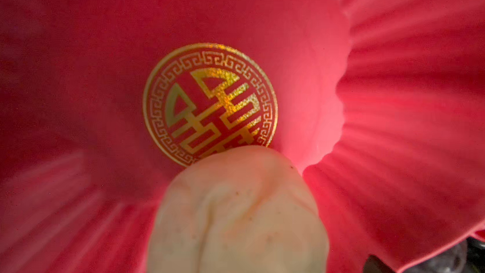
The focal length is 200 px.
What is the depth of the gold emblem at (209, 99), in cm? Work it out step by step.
Real span ≈ 5.7 cm
Edges: (144, 116), (271, 84)
Span in pixels = √((271 - 144)² + (116 - 84)²) = 131 px
Distance = focal length · real span / span in pixels = 200 · 5.7 / 131 = 8.7 cm
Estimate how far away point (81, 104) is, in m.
0.077
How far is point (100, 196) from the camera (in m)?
0.096
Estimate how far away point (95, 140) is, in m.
0.086
